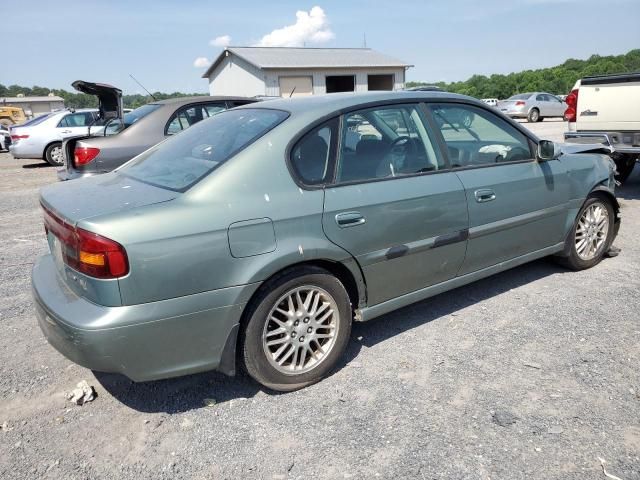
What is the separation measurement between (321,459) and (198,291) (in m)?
0.98

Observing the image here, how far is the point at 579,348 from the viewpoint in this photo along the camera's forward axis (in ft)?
10.9

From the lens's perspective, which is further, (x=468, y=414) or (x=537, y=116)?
(x=537, y=116)

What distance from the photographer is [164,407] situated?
2.88 meters

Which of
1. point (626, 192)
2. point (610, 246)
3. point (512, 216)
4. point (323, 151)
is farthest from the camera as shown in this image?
point (626, 192)

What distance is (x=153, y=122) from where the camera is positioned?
279 inches

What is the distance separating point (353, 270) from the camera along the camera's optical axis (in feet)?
10.0

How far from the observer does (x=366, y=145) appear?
3.29m

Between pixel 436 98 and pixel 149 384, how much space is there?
2.68 meters

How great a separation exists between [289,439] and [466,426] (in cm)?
89

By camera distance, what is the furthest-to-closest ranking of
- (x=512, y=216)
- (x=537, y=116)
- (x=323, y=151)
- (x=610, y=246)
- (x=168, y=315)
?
(x=537, y=116), (x=610, y=246), (x=512, y=216), (x=323, y=151), (x=168, y=315)

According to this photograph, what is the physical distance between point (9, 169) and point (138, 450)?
1400cm

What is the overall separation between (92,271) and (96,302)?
15 cm

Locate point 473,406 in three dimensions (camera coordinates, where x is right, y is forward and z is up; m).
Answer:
(0.82, 2.76, -0.88)

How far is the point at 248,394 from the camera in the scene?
298 cm

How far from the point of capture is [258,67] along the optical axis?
31938 mm

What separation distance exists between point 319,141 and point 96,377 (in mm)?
1963

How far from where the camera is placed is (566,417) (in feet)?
8.66

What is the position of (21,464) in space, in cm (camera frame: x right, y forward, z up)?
(-139, 242, -104)

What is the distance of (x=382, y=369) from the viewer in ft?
10.4

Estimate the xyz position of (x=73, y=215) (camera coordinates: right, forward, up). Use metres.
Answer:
(-1.21, 2.56, 0.12)

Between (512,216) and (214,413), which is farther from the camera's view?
(512,216)
